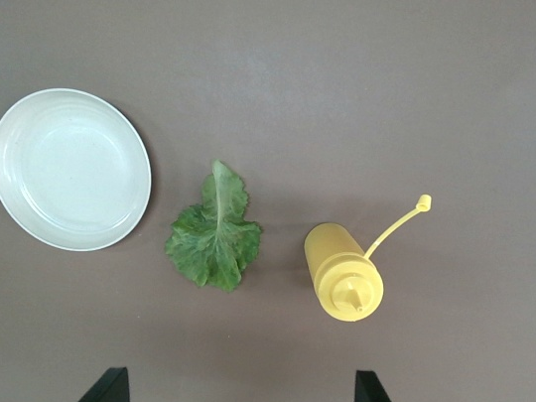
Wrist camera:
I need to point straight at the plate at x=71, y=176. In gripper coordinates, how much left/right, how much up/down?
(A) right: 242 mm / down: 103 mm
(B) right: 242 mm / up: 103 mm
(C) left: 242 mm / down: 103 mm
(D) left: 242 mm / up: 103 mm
D
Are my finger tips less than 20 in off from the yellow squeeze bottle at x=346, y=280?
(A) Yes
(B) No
A
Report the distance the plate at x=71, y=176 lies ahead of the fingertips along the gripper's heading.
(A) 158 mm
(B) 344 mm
B
